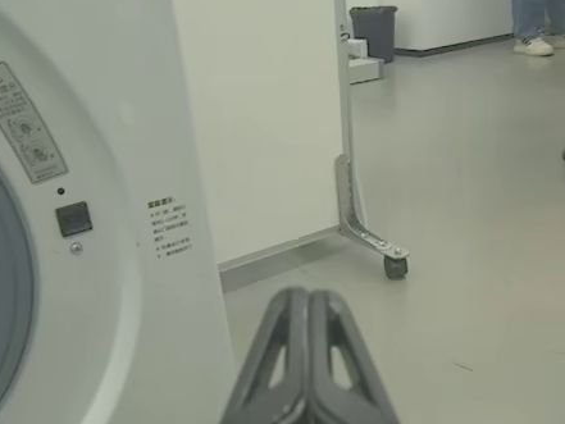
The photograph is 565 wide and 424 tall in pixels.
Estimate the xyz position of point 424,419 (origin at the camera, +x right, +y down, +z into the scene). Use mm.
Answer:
(194, 282, 861)

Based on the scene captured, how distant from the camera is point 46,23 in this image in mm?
358

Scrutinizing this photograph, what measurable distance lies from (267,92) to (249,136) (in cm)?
8.6

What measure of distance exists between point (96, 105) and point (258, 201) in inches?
32.49

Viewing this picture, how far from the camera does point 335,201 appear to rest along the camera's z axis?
4.180 ft

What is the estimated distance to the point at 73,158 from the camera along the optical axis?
1.334 feet

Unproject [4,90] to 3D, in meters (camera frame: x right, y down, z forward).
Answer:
(-0.163, -0.072, 0.369)

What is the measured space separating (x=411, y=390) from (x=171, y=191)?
2.022ft

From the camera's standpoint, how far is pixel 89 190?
0.420 meters

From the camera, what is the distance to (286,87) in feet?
3.741

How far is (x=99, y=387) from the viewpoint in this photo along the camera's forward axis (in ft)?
1.517

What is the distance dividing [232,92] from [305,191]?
0.834 ft

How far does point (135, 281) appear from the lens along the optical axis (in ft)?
1.443

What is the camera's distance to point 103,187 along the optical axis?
1.392 ft

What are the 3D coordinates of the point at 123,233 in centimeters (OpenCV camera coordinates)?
(-10.8, 1.4, 43.3)

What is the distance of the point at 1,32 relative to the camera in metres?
0.352
